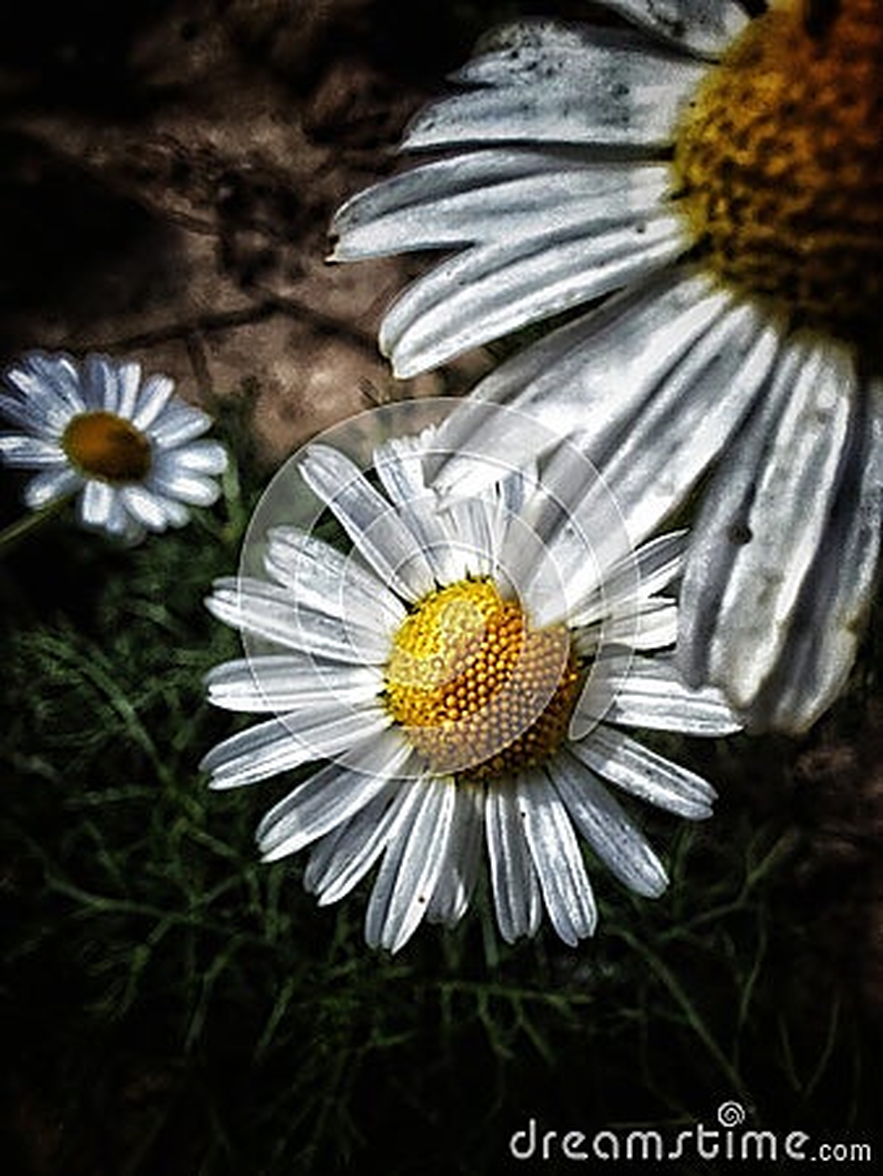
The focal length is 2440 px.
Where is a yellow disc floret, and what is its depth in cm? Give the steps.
Pixel: (481, 683)
Edge pixels: (419, 604), (542, 761)
Size in the image = sqrt((542 - 419)**2 + (761 - 604)**2) = 199 px
Real size ~ 1.0 cm
Depth = focal length * real size / size in the image = 2440 * 1.0 / 199 = 12.3 cm
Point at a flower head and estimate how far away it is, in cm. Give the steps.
Pixel: (461, 693)
Edge pixels: (288, 500), (659, 892)
Size in the image = sqrt((659 - 288)**2 + (892 - 500)**2) = 540 px
Real size ~ 2.9 cm
Depth = focal length * real size / size in the image = 2440 * 2.9 / 540 = 13.1 cm
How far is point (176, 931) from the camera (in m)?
0.161
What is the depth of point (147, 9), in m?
0.137
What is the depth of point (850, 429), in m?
0.112
